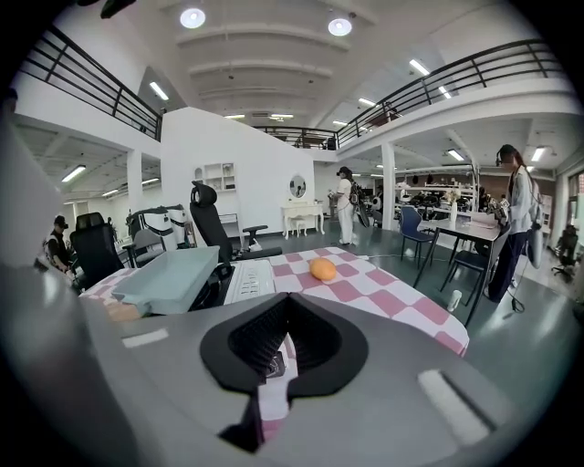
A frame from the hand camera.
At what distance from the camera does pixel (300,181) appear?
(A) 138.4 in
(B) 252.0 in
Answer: A
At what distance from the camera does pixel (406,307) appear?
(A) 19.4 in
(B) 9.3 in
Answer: B
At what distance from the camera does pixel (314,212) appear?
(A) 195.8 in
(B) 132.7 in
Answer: B
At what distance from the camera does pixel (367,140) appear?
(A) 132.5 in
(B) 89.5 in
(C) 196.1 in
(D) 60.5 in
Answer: A
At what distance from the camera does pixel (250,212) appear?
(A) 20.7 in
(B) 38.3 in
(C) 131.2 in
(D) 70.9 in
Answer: C
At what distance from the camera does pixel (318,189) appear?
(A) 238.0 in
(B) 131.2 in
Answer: A
